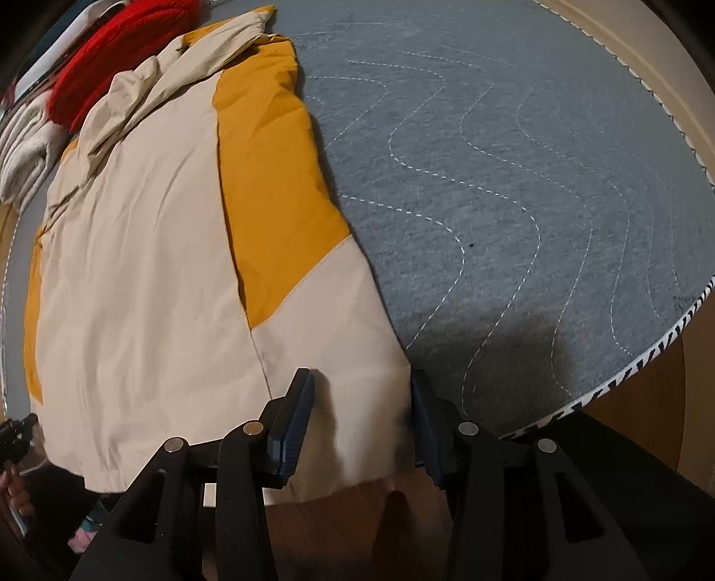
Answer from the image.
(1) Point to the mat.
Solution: (515, 179)
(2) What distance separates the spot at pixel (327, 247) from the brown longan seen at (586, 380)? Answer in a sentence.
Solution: I'd need a view that shows the brown longan, and this one doesn't.
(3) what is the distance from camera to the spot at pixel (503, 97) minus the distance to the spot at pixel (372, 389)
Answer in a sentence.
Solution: The spot at pixel (503, 97) is more remote from the camera than the spot at pixel (372, 389) by 0.042m.
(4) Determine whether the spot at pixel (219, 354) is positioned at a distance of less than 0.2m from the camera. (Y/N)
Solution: Y
